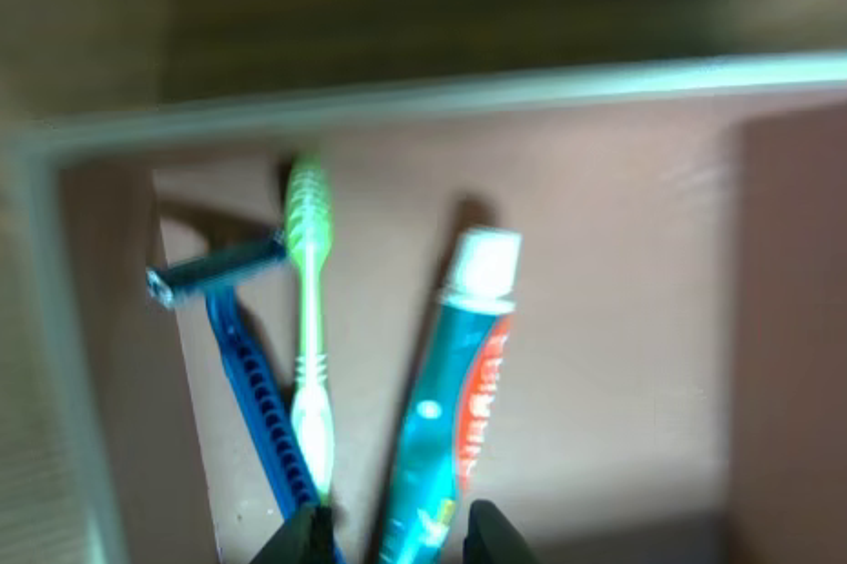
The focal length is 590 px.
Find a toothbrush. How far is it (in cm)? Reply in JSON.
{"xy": [308, 193], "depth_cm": 16.2}
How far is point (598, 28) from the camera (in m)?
0.185
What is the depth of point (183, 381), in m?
0.178
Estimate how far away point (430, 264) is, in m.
0.188
